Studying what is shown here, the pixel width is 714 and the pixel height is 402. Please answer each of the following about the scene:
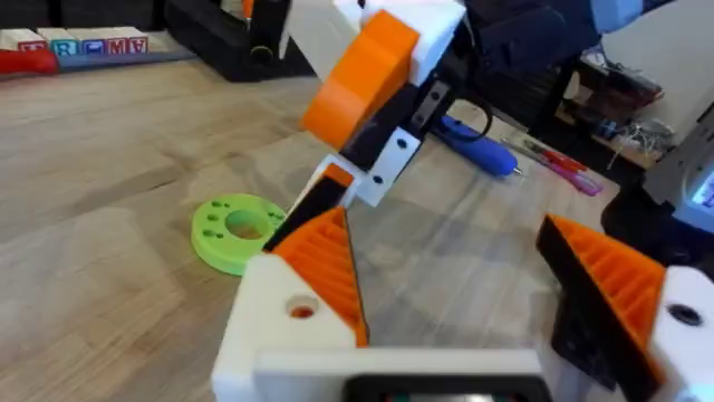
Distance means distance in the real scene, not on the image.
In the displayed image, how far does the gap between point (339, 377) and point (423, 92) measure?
196 millimetres

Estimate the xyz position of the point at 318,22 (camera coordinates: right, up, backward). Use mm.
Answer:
(-26, 132, -294)

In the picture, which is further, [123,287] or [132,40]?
[132,40]

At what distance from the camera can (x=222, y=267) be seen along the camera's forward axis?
334mm

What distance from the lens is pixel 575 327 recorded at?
0.415 m

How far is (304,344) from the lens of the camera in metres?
0.098

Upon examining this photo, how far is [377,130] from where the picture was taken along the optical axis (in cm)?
26.8

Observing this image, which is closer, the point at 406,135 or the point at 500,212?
the point at 406,135

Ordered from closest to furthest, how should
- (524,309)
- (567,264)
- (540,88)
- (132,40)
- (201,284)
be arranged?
(567,264), (201,284), (524,309), (132,40), (540,88)

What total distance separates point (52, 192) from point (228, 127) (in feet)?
0.699

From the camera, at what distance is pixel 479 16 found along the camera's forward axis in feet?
0.922

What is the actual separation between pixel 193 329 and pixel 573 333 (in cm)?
35.7

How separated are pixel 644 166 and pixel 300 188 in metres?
1.803

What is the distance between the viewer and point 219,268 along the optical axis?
33.6cm

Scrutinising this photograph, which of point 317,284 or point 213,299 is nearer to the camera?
point 317,284

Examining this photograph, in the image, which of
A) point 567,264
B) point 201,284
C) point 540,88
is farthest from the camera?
point 540,88

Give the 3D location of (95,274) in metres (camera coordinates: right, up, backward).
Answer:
(-0.189, -0.050, -0.297)

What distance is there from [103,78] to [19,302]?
0.335 meters

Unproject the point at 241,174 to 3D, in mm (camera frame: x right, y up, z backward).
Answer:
(-123, 33, -445)

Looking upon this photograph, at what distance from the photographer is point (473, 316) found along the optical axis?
1.308ft

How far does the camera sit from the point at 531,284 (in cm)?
47.3

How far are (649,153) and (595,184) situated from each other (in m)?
1.317

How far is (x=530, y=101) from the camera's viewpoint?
5.695ft
